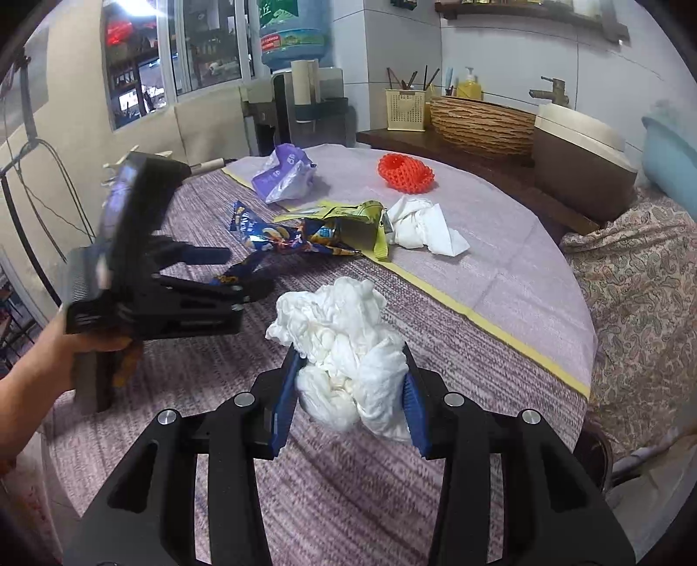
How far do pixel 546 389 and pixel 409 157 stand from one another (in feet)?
1.214

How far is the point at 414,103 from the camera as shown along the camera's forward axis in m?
0.750

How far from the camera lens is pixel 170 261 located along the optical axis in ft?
0.653

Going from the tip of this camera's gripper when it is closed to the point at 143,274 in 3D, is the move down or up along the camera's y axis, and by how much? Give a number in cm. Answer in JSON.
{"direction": "up", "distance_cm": 4.1}

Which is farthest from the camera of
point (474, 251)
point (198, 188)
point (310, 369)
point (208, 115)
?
point (208, 115)

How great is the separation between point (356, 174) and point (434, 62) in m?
0.859

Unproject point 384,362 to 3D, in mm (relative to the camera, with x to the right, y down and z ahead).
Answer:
(13, 29, 93)

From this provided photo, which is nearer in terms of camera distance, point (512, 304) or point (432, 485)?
point (432, 485)

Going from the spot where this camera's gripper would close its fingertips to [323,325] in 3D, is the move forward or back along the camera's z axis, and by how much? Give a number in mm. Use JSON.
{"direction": "back", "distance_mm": 23}

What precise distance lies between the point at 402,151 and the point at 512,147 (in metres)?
0.315

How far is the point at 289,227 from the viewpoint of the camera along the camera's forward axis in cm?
24.4

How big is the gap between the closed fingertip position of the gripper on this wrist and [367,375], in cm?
4.0

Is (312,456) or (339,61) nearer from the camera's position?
(312,456)

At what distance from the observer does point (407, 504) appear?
111 mm

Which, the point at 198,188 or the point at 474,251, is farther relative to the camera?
the point at 198,188

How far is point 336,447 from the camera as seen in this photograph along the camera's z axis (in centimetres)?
14.3

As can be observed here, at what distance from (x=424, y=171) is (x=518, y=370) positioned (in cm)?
31.8

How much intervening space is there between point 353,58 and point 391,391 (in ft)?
3.483

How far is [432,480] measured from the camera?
120 mm

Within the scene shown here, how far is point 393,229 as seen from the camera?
0.958 ft

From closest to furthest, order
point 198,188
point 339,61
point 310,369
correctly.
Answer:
point 310,369 → point 198,188 → point 339,61

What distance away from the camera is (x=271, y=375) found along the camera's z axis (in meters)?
0.091

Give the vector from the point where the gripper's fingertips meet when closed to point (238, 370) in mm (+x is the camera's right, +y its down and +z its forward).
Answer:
(-86, 31, 57)

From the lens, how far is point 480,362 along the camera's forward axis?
0.177 meters

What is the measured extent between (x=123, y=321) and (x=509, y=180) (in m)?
0.626

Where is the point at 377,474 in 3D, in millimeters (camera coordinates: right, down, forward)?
(17, 113, 127)

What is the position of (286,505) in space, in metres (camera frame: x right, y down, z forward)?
(-0.037, 0.131, 0.113)
